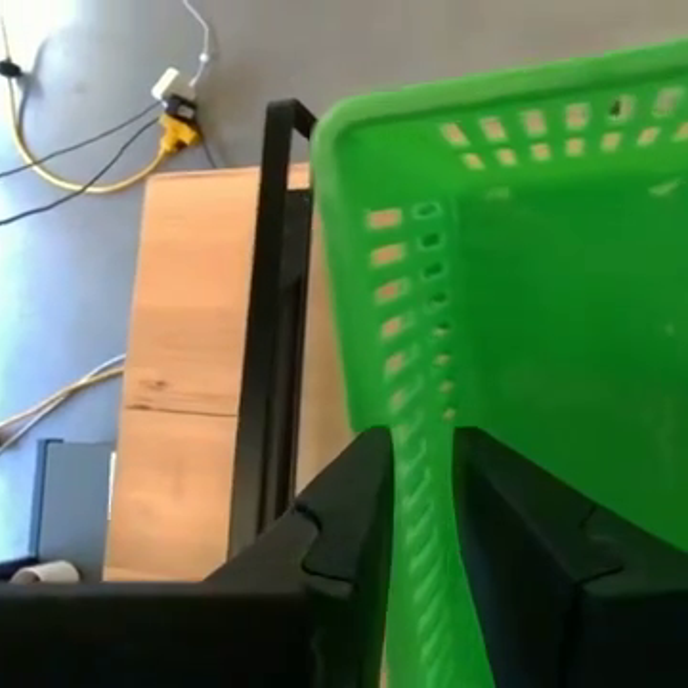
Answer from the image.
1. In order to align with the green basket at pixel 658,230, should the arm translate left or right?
Right
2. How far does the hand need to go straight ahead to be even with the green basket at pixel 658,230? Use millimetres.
~67 mm
